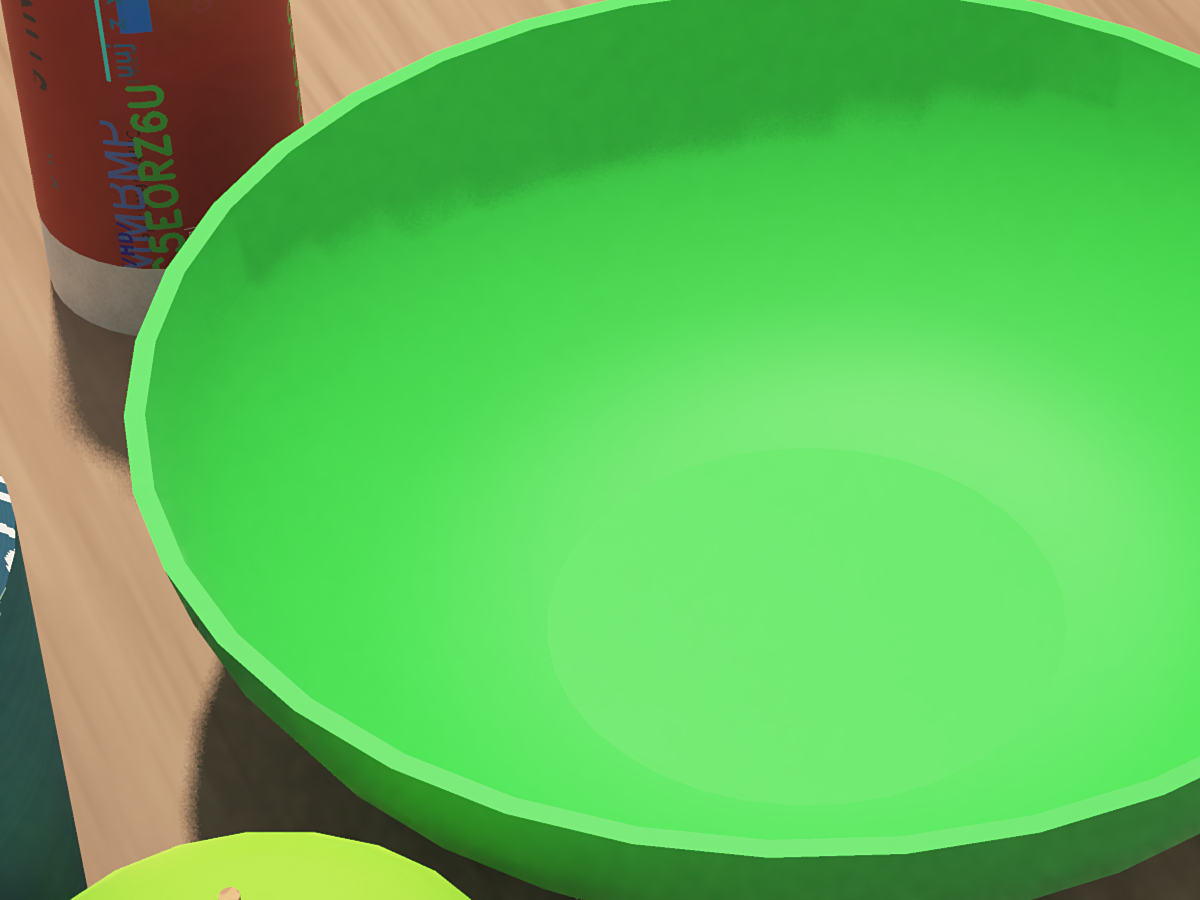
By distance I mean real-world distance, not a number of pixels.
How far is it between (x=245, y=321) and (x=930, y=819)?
130 mm

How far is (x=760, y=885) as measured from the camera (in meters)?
0.46

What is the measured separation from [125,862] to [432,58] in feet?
0.46

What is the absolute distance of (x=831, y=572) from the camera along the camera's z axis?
1.857 feet

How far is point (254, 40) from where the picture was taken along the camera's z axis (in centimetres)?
59.5

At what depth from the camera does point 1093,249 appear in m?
0.59

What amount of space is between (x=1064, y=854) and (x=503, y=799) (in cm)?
7.1

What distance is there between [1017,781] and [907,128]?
0.12 m

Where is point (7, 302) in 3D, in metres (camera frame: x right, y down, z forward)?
(-0.103, -0.026, 0.633)

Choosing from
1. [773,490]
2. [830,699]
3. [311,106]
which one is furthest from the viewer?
[311,106]

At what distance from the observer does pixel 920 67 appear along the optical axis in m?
0.60

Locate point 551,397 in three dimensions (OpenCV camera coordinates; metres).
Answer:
(-0.008, -0.009, 0.591)

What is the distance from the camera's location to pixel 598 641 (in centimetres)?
55.6

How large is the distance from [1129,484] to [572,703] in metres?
0.10

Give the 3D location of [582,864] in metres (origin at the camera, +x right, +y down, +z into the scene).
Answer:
(-0.002, 0.053, 0.463)

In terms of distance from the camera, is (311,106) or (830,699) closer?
(830,699)

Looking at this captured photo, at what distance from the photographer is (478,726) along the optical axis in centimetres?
54.0

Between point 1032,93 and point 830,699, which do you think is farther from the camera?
point 1032,93

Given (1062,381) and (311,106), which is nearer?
(1062,381)

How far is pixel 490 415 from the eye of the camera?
1.922ft

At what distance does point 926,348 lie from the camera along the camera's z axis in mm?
597

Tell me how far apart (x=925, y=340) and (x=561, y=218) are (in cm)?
6.3

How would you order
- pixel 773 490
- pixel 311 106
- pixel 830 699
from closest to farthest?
pixel 830 699
pixel 773 490
pixel 311 106
